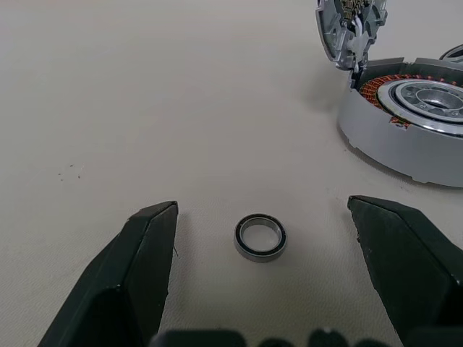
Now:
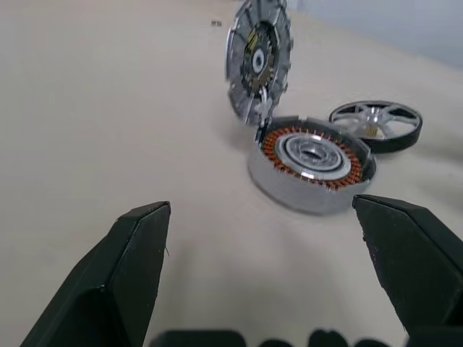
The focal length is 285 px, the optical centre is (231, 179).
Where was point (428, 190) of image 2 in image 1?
out of view
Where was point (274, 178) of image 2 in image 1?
[388, 137]
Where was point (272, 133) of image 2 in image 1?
[369, 82]
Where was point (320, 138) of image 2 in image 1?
[443, 83]
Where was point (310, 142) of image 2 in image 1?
[431, 89]
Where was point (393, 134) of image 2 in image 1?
out of view
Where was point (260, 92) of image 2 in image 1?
[353, 22]
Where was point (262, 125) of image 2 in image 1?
[356, 69]
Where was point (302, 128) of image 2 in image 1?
[409, 74]
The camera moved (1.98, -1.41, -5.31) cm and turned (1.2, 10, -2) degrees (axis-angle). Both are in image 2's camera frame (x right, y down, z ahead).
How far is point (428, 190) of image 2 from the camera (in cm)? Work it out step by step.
Match in image 1: out of view, so can't triangulate
Depth by eye ≈ 24.9 cm
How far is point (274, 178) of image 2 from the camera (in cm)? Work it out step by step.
Match in image 1: (388, 137)
Lens distortion: small
Corrected for the turn = (388, 137) rotated by (-1.2, -10, 2) degrees = (329, 150)
Shift in x = 329 - 274 = 55 px
Pixels from centre = 329 - 231 = 98 px
Depth = (focal length * move right - pixels from centre * move ahead) / shift = (285 * 1.98 - 98 * (-5.31)) / 55 = (564.3 - (-520.38)) / 55 = 1084.68 / 55 = 19.7 cm
